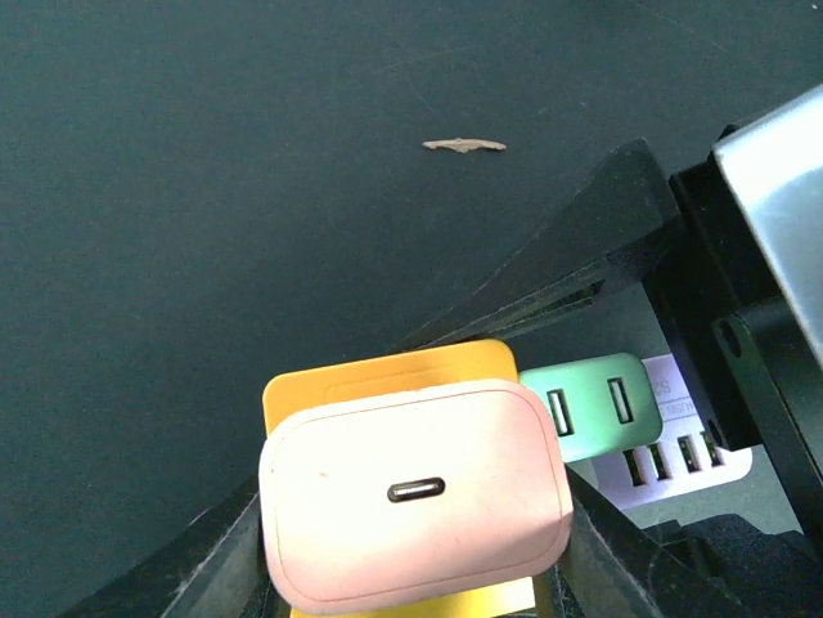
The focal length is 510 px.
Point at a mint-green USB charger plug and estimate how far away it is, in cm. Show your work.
Location: (601, 404)
Opposite edges: (582, 361), (602, 454)
Apparent span = sqrt((602 - 582)^2 + (454 - 361)^2) = 95 px
True span ≈ 2.3 cm
Depth = focal length * true span / apparent span = 510 * 2.3 / 95 = 12.3 cm
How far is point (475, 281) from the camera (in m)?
0.228
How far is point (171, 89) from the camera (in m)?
0.247
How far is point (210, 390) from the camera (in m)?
0.204
